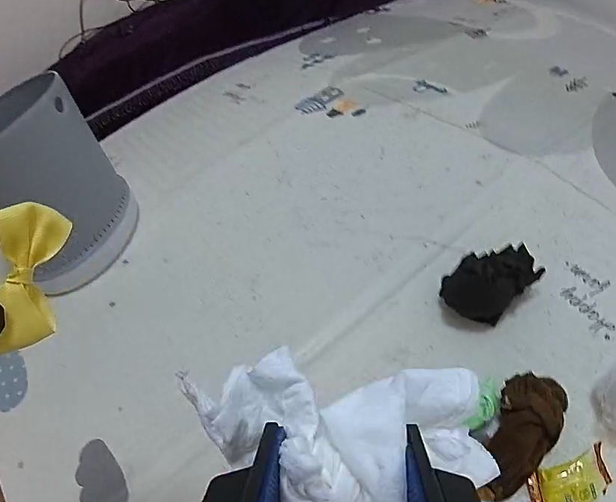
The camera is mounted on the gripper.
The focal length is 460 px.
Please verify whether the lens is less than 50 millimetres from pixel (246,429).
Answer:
no
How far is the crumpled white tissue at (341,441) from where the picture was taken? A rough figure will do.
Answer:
approximately 100 millimetres
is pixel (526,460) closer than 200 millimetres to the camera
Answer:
no
